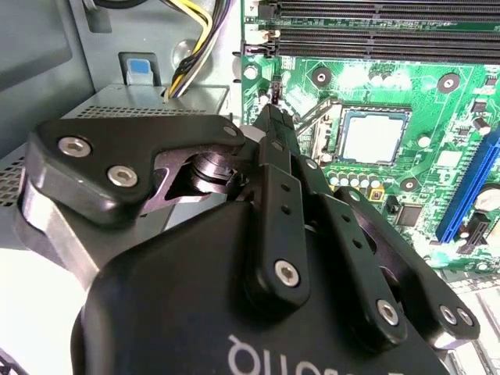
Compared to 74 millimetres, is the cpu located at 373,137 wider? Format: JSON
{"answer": false}
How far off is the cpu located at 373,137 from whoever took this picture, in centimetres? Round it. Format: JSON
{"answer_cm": 20}
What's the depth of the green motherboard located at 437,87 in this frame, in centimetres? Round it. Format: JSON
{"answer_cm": 19}
